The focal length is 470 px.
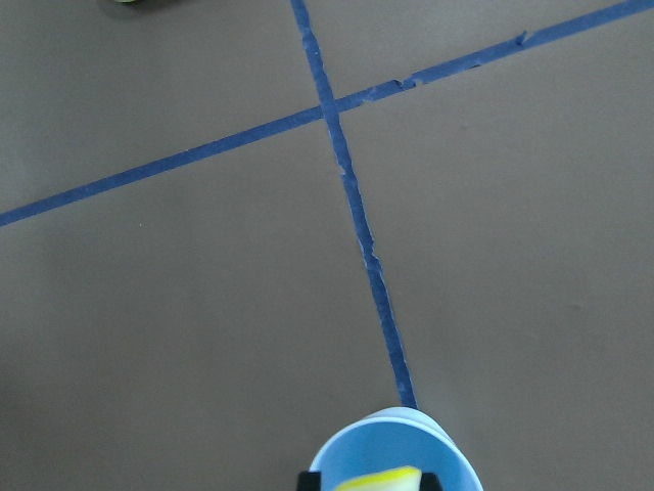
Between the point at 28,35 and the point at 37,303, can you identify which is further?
the point at 28,35

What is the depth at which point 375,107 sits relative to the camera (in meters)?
0.313

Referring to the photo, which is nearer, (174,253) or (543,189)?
(543,189)

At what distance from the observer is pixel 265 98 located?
33.0 centimetres

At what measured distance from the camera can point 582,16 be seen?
0.969 ft

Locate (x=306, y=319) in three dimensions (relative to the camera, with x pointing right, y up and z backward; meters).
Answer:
(-0.014, -0.048, -0.301)

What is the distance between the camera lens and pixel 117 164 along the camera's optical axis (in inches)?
13.60

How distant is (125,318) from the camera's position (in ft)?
1.071

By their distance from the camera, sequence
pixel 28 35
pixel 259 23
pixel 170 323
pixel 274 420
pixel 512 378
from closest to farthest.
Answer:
pixel 512 378, pixel 274 420, pixel 170 323, pixel 259 23, pixel 28 35

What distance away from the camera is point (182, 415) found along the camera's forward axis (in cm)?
30.9

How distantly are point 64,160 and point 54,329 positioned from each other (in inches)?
4.95

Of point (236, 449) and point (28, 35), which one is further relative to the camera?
point (28, 35)

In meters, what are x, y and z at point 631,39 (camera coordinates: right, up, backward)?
(0.185, 0.125, -0.287)

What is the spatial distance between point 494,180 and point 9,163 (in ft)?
1.172

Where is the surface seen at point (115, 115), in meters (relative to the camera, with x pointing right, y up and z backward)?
(-0.158, 0.096, -0.352)

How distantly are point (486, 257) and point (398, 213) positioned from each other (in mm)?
60

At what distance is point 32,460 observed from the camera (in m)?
0.324

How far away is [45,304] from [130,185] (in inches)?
4.14

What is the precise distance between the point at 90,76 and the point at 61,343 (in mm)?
201

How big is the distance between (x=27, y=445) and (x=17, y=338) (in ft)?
0.245

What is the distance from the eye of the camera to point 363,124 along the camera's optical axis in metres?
0.313

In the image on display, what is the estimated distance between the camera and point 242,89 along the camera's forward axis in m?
0.334

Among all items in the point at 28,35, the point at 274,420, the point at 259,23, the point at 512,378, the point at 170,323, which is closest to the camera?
the point at 512,378
